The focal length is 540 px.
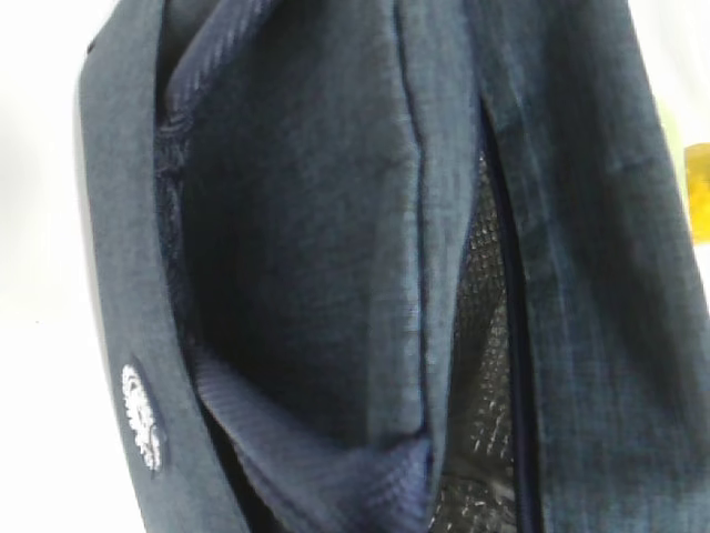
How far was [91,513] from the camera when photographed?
25.8 centimetres

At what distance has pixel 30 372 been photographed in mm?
251

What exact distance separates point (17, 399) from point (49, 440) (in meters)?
0.024

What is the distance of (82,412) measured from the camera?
0.846ft

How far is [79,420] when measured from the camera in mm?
257

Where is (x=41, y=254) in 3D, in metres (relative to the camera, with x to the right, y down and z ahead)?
(-0.146, 0.002, 0.253)

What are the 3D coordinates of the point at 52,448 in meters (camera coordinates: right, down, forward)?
(-0.141, 0.091, 0.253)

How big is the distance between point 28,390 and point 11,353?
0.060ft

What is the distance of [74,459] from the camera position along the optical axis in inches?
10.08

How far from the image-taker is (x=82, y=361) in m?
0.258

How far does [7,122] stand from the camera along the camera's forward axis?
0.249m

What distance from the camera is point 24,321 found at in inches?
9.88

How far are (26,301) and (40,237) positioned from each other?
1.18 inches

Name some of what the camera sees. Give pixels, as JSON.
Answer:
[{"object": "lunch bag", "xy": [333, 257]}]

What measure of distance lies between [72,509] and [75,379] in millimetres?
60
